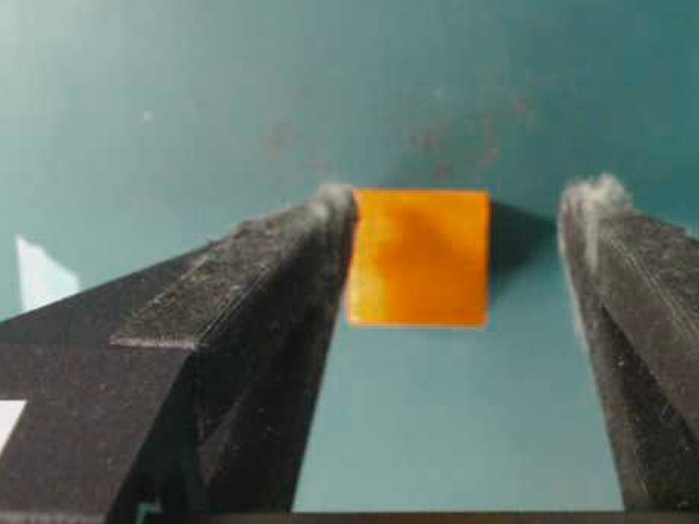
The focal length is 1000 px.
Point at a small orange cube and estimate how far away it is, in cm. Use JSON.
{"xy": [421, 255], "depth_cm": 17.8}
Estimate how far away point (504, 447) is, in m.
0.200
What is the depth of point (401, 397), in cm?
20.1
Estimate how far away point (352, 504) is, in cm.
20.1
